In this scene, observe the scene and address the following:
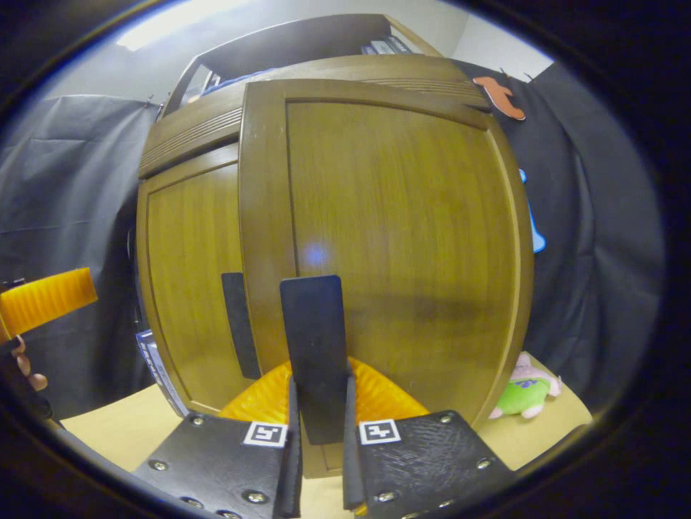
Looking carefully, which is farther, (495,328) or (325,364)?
(495,328)

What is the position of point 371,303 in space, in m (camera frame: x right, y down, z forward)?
(0.016, 0.030, 0.137)

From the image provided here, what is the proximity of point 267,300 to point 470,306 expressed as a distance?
136 millimetres

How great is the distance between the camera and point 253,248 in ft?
0.40

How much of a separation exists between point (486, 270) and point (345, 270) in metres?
0.10

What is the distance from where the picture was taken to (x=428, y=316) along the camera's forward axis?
14.2 centimetres

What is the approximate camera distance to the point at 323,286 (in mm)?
101

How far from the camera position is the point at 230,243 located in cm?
15.0

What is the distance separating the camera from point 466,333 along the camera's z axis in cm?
14.7

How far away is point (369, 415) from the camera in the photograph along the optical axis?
2.82 inches

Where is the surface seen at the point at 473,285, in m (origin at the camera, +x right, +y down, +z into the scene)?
(0.091, 0.020, 0.145)

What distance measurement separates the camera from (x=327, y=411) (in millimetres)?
96

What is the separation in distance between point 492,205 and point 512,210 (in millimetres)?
22

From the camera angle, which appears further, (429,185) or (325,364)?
(429,185)

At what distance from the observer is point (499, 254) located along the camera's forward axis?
5.75 inches

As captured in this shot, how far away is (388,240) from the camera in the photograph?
0.14m

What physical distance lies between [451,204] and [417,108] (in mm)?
89

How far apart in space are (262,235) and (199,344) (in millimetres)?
138

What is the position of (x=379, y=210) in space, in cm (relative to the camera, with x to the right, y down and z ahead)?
(2.1, -3.3, 13.5)

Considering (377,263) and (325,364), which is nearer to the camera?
(325,364)

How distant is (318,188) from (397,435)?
0.14 metres
